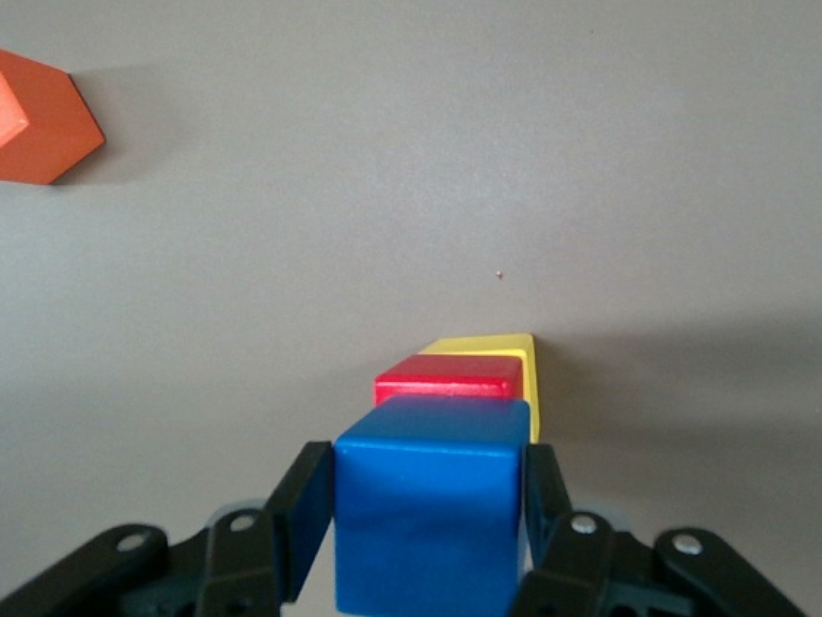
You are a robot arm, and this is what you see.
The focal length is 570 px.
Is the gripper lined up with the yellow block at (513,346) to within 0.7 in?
no
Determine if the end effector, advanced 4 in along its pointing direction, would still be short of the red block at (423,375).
no
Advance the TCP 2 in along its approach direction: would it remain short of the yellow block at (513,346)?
yes
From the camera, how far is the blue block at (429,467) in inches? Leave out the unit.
5.7
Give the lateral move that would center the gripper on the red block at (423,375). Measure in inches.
left by 0.2
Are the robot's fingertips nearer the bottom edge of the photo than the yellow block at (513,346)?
yes
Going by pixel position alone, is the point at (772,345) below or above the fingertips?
above
